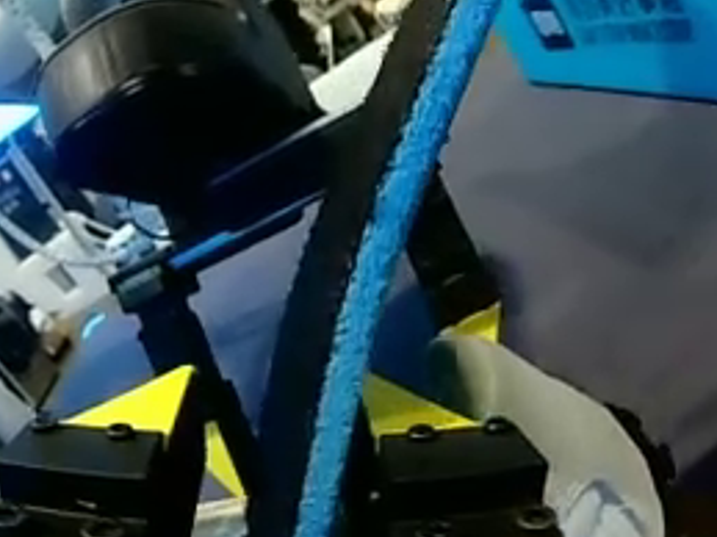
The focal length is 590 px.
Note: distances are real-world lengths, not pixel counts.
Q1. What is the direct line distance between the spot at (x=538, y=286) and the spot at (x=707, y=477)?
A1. 0.169 m

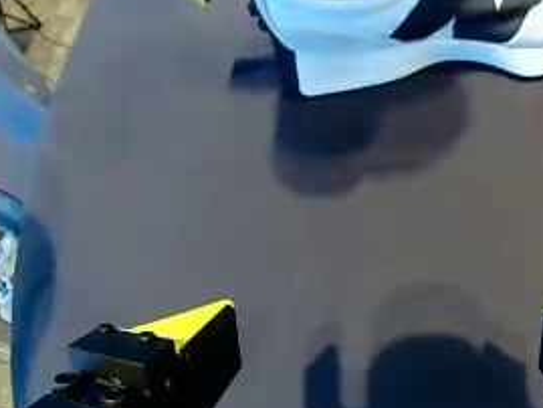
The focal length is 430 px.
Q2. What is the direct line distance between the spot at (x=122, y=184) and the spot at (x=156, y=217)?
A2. 0.048 m

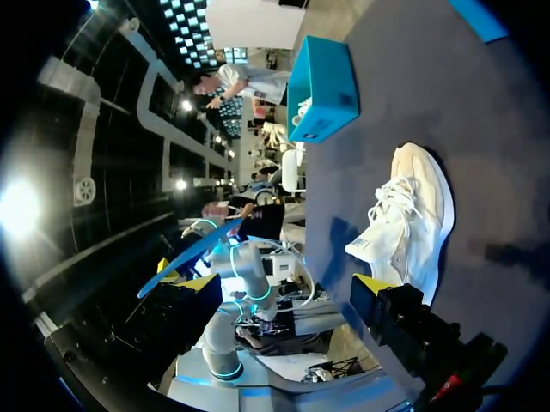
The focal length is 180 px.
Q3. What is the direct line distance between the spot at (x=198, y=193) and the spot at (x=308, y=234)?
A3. 6.783 m

